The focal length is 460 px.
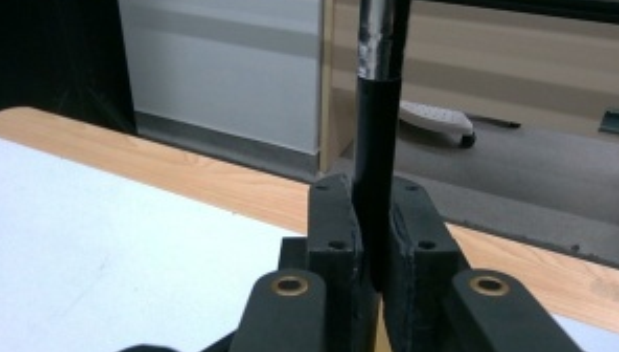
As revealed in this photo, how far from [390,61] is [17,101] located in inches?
59.37

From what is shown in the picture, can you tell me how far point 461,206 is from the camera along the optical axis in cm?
147.2

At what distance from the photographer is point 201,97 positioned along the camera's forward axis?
66.63 inches

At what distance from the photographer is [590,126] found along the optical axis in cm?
117.4

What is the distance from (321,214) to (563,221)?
154.9 centimetres

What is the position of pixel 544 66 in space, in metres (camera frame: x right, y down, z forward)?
(0.607, -0.283, 1.151)

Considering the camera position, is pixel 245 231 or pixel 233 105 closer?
pixel 245 231

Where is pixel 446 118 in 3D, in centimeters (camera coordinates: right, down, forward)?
(54.4, -22.7, 178.8)

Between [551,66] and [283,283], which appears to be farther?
[551,66]

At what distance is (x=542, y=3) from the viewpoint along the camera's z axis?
0.820 metres

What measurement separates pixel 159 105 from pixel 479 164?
1.256m

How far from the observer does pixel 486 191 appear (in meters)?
1.546

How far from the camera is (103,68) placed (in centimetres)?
149.8

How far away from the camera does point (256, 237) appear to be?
354 millimetres

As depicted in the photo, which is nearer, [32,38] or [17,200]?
[17,200]

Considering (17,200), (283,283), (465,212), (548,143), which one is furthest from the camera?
(548,143)

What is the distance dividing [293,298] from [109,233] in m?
0.326

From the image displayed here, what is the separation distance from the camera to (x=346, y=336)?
8.2cm

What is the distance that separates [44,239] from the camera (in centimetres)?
34.7

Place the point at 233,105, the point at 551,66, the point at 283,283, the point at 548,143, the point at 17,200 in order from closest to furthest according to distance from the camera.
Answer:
the point at 283,283, the point at 17,200, the point at 551,66, the point at 233,105, the point at 548,143

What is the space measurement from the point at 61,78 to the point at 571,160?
182.9 centimetres

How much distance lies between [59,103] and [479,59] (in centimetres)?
124.8

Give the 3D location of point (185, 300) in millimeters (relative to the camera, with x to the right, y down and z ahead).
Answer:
(-81, 81, 297)
